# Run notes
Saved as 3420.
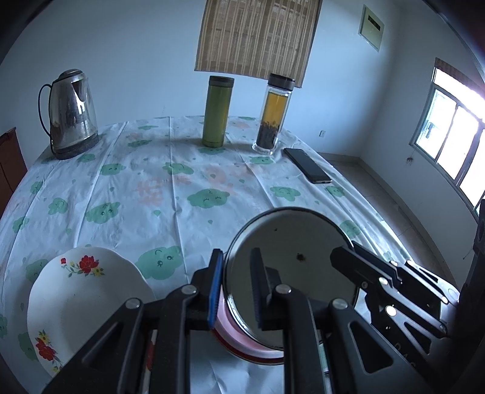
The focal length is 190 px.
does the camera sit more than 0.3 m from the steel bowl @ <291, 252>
No.
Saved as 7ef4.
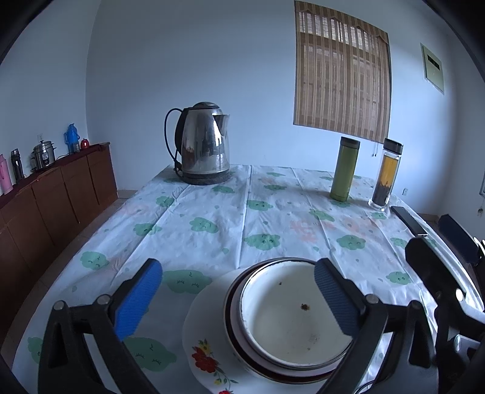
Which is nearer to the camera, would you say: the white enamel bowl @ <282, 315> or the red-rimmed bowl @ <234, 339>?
The red-rimmed bowl.
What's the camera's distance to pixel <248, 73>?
1.395 m.
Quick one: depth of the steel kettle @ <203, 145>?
0.524 m.
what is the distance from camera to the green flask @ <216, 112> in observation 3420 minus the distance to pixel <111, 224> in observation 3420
0.164 m.
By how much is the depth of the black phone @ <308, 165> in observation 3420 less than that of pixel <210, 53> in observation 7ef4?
0.837 m.
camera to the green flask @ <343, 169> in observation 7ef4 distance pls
0.457 m.
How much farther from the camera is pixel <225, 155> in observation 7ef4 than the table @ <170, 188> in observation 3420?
0.252 m.
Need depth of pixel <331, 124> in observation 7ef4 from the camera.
1.575 m.
